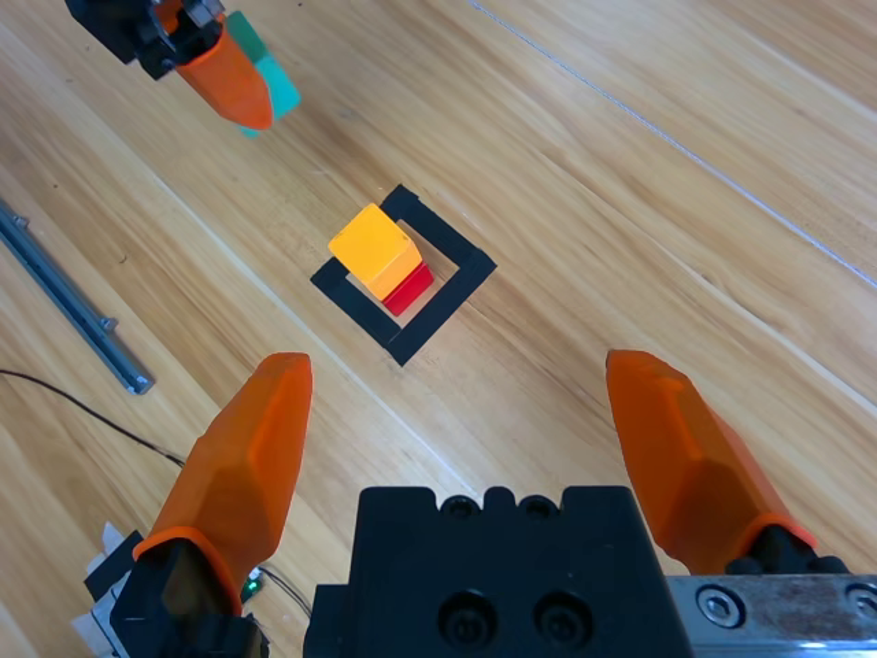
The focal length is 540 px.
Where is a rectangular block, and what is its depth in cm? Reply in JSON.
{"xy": [374, 248], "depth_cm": 32.6}
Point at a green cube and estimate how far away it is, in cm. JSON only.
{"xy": [267, 74], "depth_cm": 29.0}
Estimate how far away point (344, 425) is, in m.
0.392
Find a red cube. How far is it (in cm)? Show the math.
Location: (409, 288)
Edges: (388, 309), (430, 270)
Size in the image = √((430 − 388)² + (309 − 270)²) = 57 px
Actual size ≈ 4.1 cm
Distance from the camera = focal length × actual size / size in the image = 540 × 4.1 / 57 = 38.8 cm
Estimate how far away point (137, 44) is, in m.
0.234
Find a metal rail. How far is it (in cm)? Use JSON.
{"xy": [69, 303], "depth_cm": 42.8}
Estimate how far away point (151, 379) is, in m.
0.422
